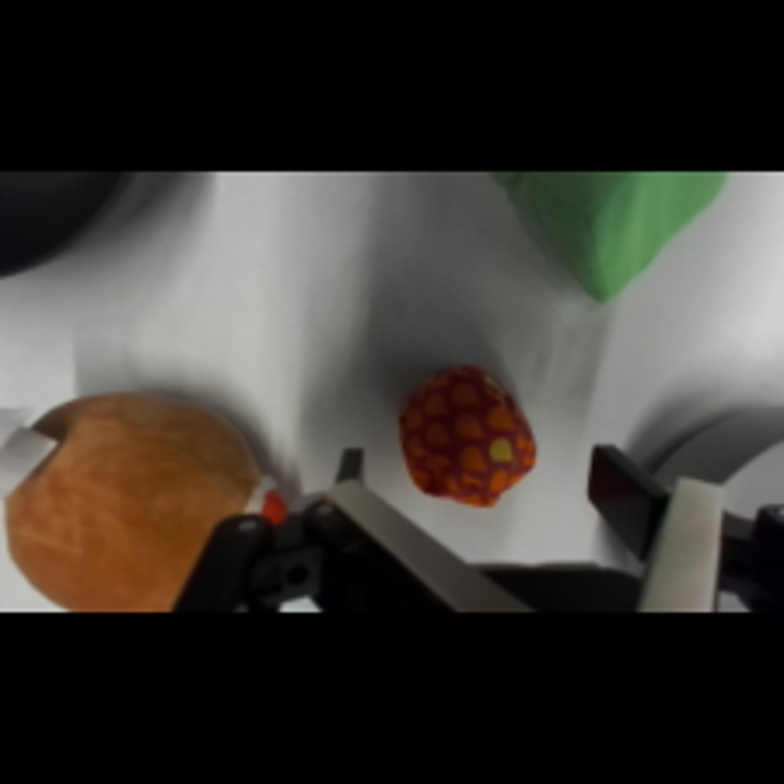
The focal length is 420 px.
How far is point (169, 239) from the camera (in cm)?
20.6
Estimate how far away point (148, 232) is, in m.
0.205
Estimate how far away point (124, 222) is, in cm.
20.3
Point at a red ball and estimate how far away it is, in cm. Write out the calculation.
Location: (467, 435)
Edge pixels: (414, 393), (508, 487)
Apparent size = √((508 − 414)² + (487 − 393)²) = 133 px
Actual size ≈ 6.1 cm
Distance = focal length × actual size ÷ apparent size = 420 × 6.1 ÷ 133 = 19.3 cm
